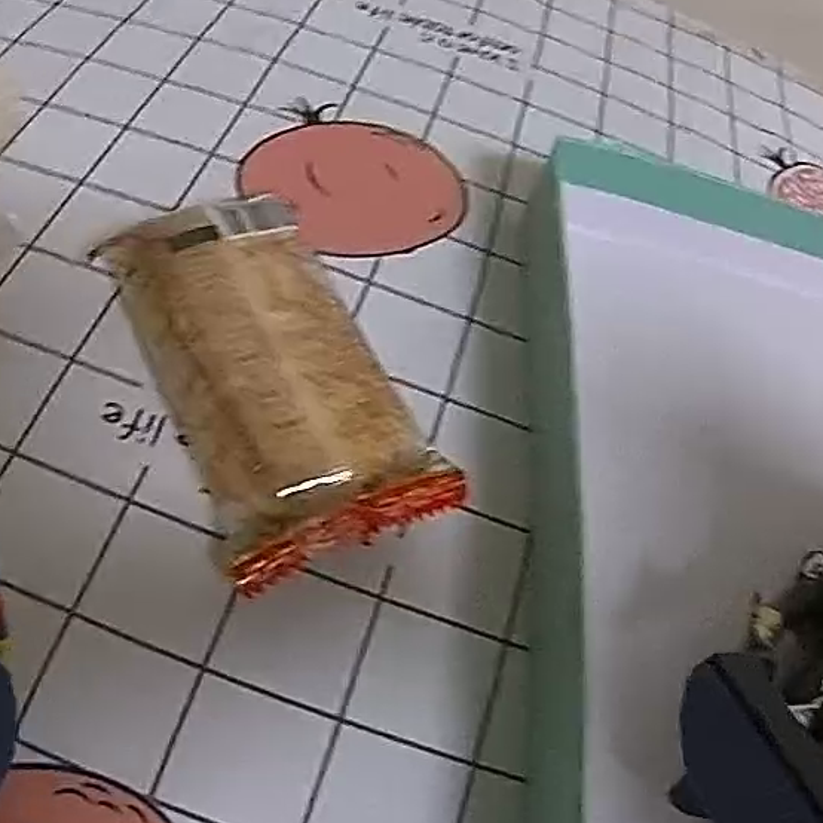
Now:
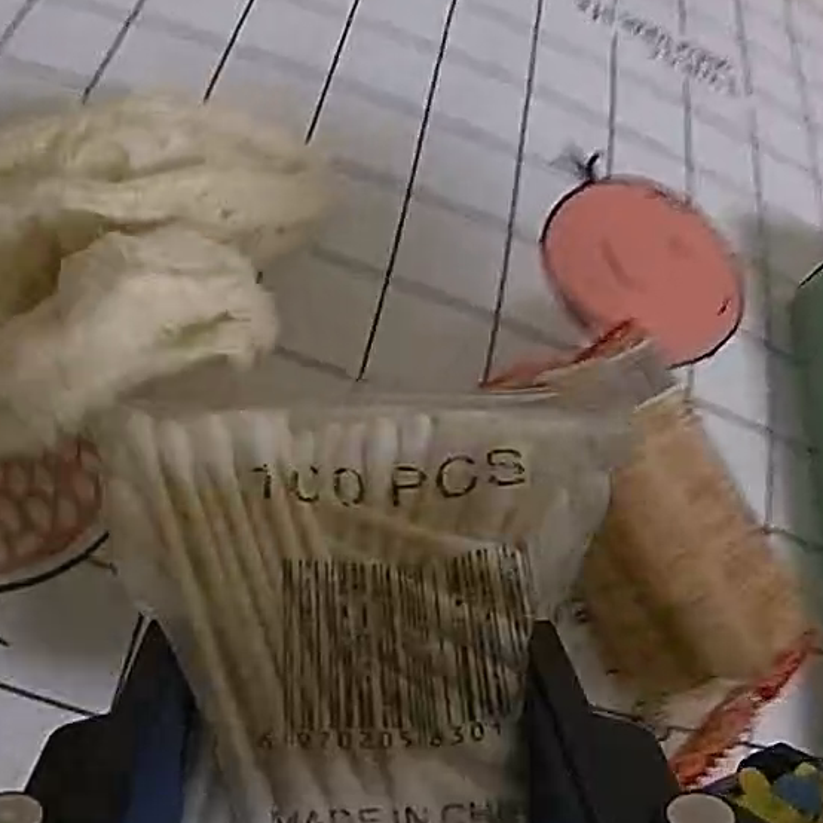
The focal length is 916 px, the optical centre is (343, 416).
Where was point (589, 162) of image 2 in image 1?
[316, 110]
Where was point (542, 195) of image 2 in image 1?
[256, 131]
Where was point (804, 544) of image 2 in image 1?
[499, 420]
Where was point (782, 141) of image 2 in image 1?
[562, 104]
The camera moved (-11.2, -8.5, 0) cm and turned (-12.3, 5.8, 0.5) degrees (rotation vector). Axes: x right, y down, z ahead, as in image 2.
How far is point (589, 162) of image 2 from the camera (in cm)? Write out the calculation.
Match in image 1: (316, 110)
Lens distortion: too large to triangulate
Depth by eye ≈ 26.2 cm
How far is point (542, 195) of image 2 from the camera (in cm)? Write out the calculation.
Match in image 1: (256, 131)
Lens distortion: too large to triangulate
Depth by eye ≈ 25.0 cm
